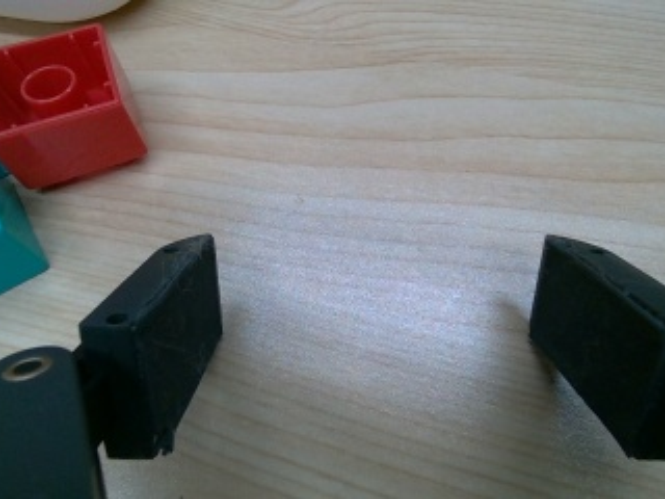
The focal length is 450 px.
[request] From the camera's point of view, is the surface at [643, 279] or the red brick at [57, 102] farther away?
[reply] The red brick at [57, 102].
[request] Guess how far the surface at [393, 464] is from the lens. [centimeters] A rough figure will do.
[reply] Approximately 9 cm.
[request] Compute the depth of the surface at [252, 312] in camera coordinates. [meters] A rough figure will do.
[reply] Approximately 0.11 m.
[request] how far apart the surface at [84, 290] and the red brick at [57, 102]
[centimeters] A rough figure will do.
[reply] Approximately 5 cm.
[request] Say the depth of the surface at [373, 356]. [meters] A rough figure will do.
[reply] Approximately 0.10 m.
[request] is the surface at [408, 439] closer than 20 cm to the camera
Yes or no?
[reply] Yes.
